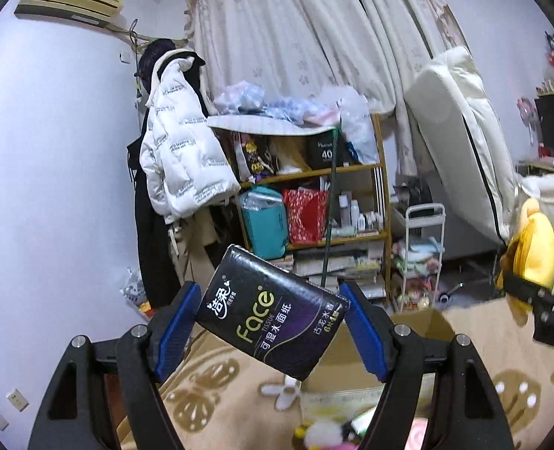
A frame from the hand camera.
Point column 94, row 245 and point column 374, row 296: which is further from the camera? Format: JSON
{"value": "point column 374, row 296"}

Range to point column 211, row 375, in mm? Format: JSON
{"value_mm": 388}

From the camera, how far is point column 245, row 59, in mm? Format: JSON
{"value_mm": 1065}

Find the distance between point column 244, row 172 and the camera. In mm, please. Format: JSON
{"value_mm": 1001}

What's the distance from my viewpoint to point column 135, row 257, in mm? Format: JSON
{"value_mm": 1033}

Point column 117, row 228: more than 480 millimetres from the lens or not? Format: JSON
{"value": true}

